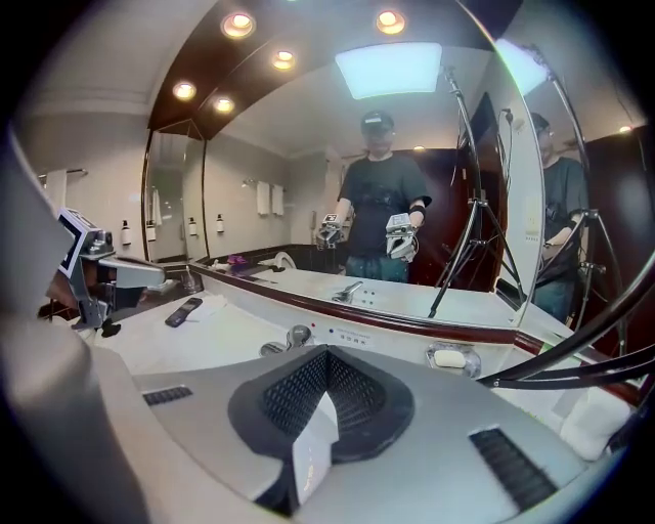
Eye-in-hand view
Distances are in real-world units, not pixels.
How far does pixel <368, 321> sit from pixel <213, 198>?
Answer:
1.624 meters
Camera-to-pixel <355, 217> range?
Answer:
0.932 meters
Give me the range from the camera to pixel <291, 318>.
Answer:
0.432 meters
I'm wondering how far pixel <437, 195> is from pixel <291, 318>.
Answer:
1.555 meters
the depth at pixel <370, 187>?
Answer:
0.826 meters
